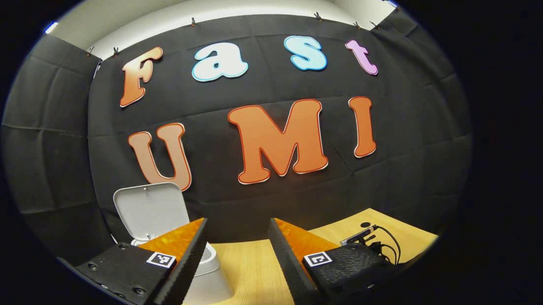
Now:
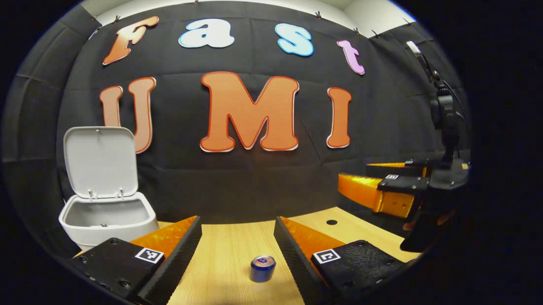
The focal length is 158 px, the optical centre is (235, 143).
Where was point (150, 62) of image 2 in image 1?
[170, 102]
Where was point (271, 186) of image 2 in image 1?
[308, 203]
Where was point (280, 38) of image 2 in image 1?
[292, 55]
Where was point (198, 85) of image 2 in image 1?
[225, 123]
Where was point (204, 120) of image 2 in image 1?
[238, 157]
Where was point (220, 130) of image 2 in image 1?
[255, 163]
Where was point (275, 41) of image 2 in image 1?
[288, 59]
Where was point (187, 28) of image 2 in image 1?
[196, 58]
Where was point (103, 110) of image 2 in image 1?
[135, 155]
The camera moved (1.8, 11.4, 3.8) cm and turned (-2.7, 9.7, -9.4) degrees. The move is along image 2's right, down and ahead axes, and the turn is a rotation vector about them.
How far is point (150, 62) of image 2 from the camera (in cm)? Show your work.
In image 1: (170, 102)
Lens distortion: too large to triangulate
Depth ≈ 53.5 cm
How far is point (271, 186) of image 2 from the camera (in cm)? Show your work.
In image 1: (308, 203)
Lens distortion: too large to triangulate
Depth ≈ 62.8 cm
